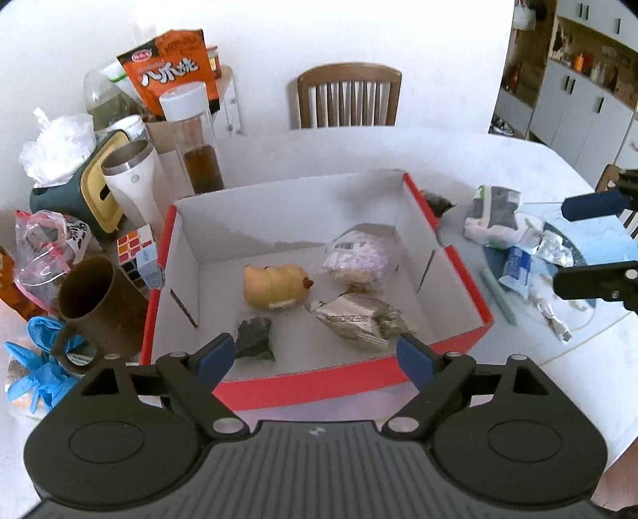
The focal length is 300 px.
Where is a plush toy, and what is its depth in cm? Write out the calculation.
Location: (269, 287)
Edge pixels: (243, 287), (311, 285)
Apparent size = √((311 - 243)² + (287 - 285)²) = 68 px
Actual size ≈ 7.4 cm
Distance = focal length × actual size / apparent size = 300 × 7.4 / 68 = 32.6 cm
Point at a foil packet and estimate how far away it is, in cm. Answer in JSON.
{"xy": [362, 319], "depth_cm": 27.6}
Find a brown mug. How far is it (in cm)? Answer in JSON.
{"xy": [100, 305], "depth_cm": 23.3}
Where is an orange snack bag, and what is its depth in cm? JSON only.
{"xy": [174, 58], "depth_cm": 46.2}
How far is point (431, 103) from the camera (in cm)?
119.0
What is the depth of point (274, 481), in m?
0.04
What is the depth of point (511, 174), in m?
0.54
